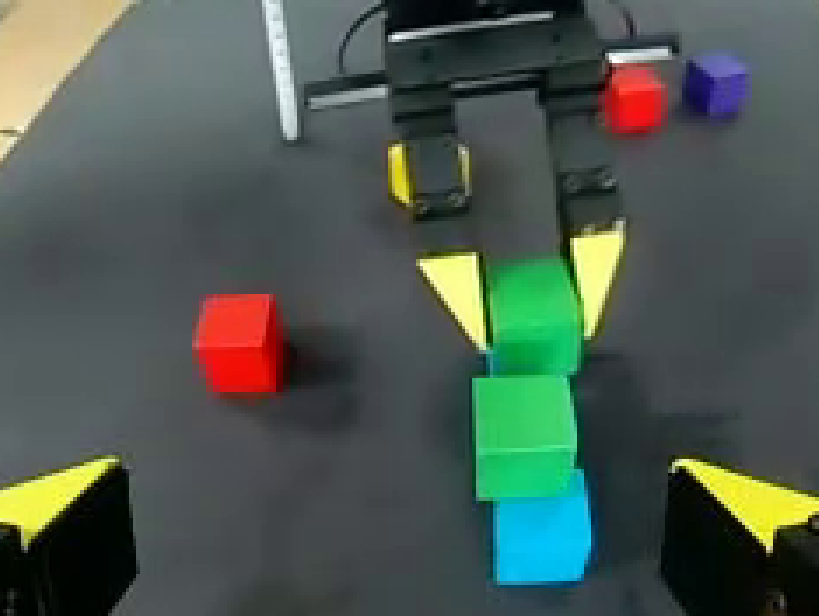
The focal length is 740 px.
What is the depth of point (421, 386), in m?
0.30
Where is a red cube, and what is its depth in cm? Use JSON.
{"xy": [243, 341], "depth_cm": 28.8}
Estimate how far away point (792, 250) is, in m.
0.35
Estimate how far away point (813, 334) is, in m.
0.31
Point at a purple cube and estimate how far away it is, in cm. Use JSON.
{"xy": [719, 78], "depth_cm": 44.0}
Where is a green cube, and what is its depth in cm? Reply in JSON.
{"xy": [523, 414], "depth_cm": 21.8}
